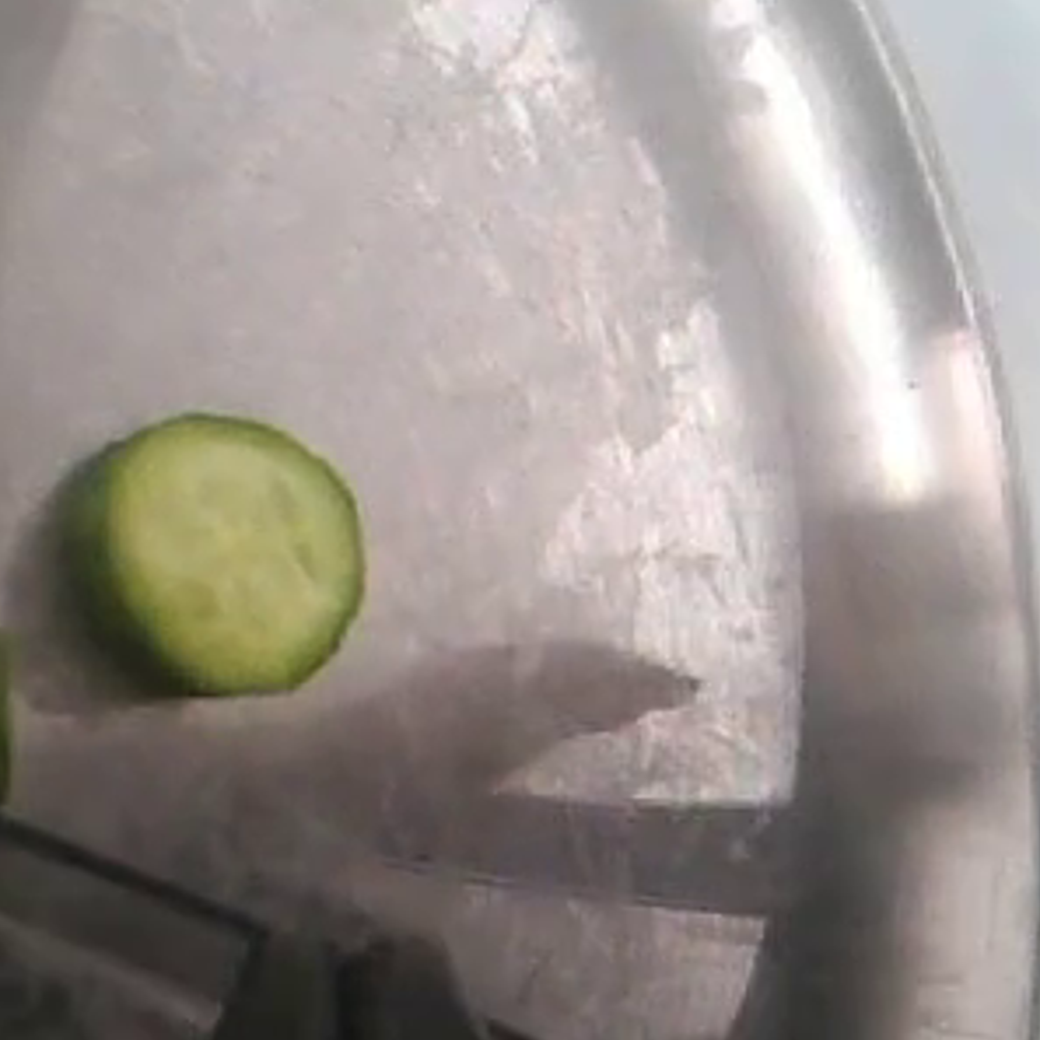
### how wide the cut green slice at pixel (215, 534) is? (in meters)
About 0.021 m

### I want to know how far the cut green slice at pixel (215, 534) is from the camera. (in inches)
About 4.7 in

